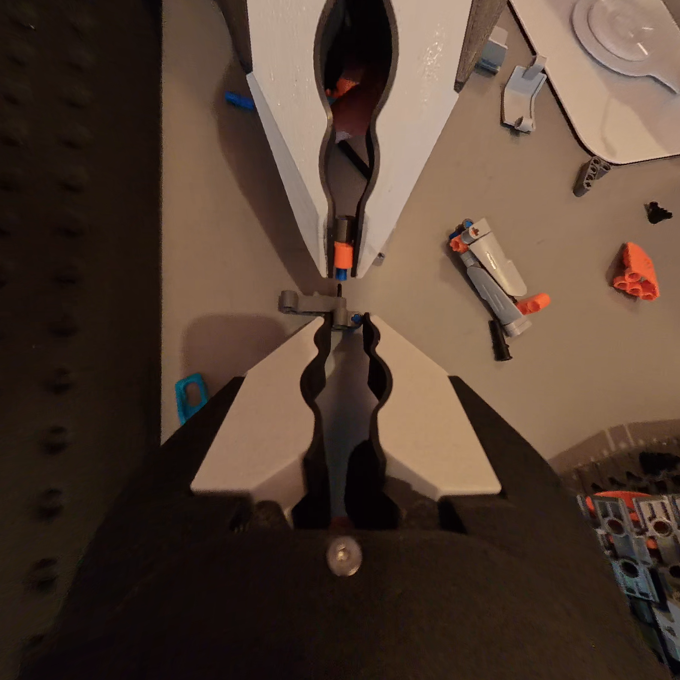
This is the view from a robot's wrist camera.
checking depth order, the black pin at (500, 341) or the surface at (491, 175) nearer the camera? The black pin at (500, 341)
Now determine: the orange wedge block at (637, 277) or the surface at (132, 86), which is farther from the camera? The orange wedge block at (637, 277)
For the log: distance between the grey sub-assembly at (491, 275) and the surface at (285, 226)? (Unit: mm) 117 millimeters
How far off is the surface at (285, 226) from whoever took this picture? (Unit: mm) 170 millimeters
Let me check the distance from the black pin at (500, 341) to the tabletop at (468, 355). (Unit: mm) 19 millimeters
If I'm looking through this camera, how far away is the grey sub-assembly at (491, 275)? (Unit: mm) 165 millimeters
What is the depth value of the tabletop at (468, 355)? (Unit: mm) 168 millimeters
